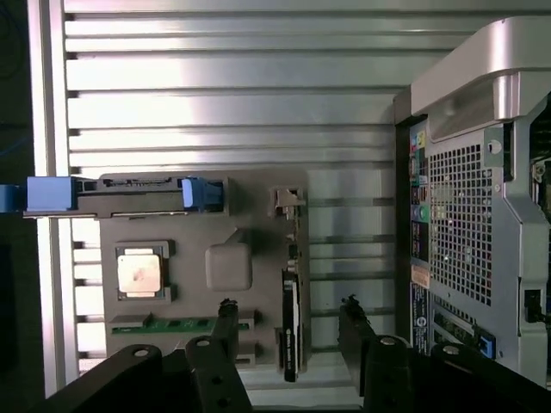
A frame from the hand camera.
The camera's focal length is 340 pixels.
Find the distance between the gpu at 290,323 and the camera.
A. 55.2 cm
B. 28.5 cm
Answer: B.
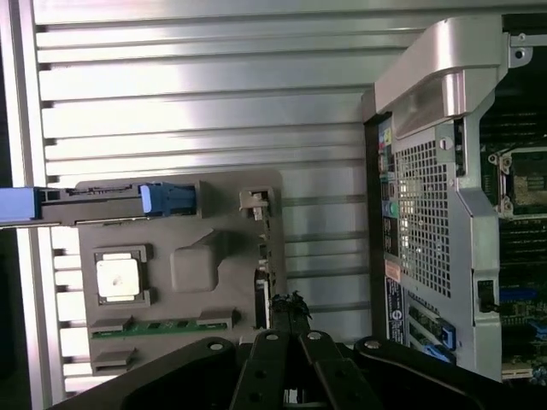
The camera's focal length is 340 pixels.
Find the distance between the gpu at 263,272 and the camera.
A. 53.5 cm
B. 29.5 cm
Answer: B.
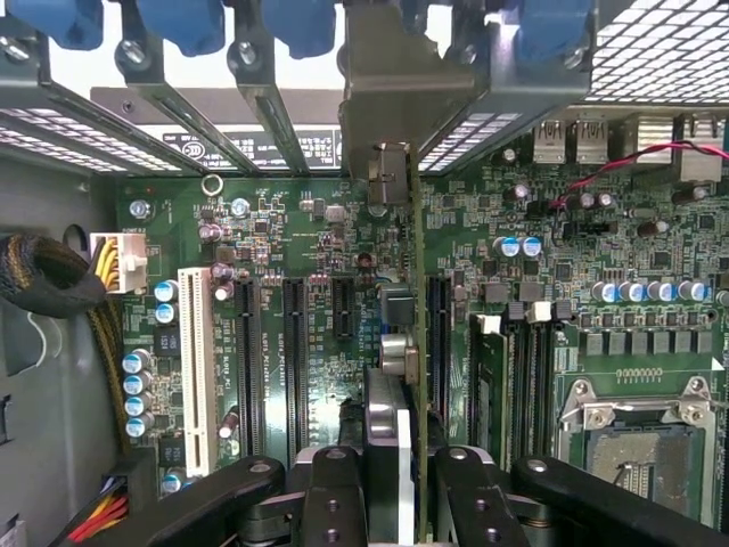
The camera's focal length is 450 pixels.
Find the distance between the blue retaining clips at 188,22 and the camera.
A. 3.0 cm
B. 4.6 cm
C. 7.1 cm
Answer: C.
